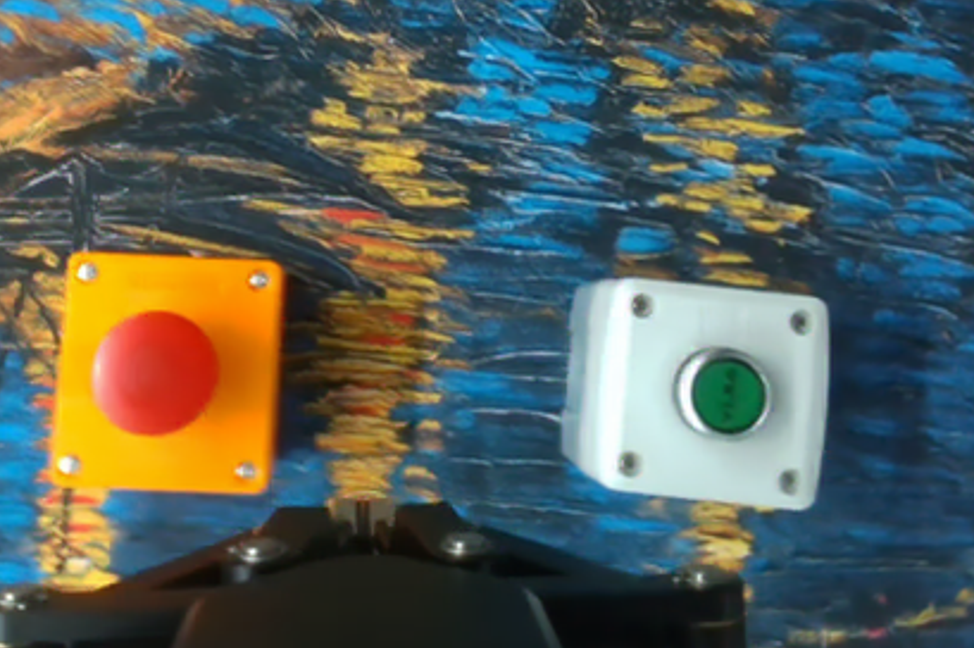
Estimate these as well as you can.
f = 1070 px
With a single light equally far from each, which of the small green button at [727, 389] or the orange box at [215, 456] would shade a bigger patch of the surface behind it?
The orange box.

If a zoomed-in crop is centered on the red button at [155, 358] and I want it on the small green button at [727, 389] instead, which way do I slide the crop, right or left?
Right.

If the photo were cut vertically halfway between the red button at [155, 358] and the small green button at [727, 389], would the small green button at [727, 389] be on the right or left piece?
Right.

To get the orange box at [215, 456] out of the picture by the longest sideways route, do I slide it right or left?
Right.

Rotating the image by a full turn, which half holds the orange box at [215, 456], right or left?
Left.

